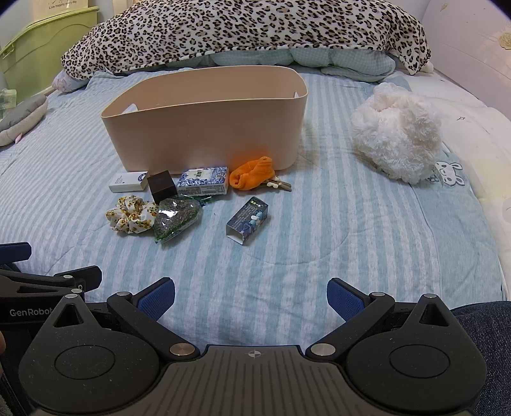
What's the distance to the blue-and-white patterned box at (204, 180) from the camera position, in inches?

11.3 in or so.

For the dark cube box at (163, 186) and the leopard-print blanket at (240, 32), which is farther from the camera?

The leopard-print blanket, it's more distant.

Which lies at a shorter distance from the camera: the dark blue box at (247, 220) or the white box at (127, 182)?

the dark blue box

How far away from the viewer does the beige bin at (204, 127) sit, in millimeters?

The camera is 267 mm from the beige bin at (204, 127).

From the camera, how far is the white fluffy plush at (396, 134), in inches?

11.7 in, roughly.

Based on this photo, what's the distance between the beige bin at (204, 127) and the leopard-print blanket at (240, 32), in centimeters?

Roughly 61.9 cm in a straight line.

